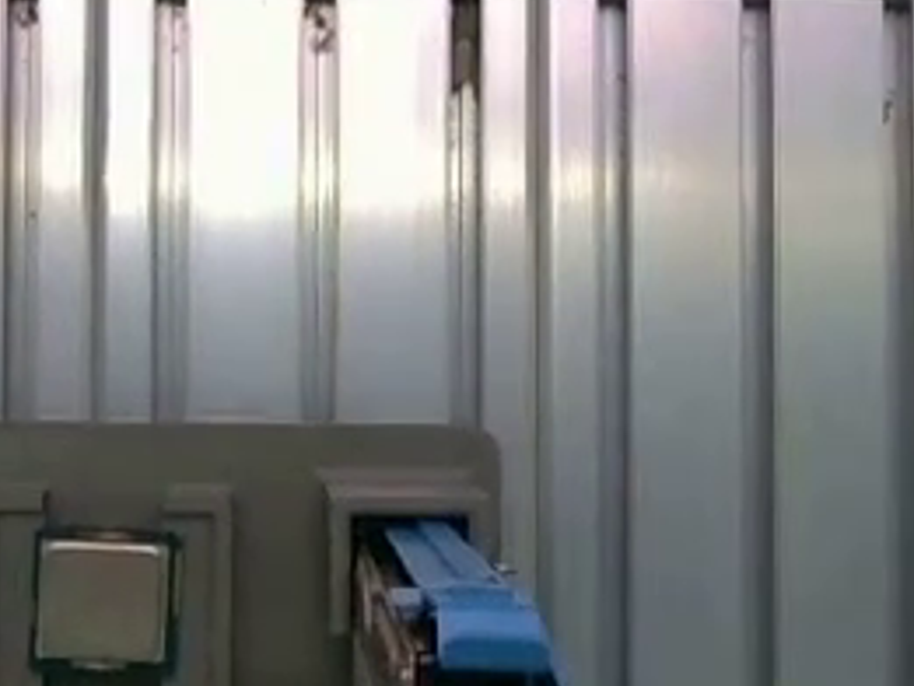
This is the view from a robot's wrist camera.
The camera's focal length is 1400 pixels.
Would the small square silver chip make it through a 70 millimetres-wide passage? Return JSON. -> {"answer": true}
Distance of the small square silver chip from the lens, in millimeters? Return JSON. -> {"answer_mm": 349}
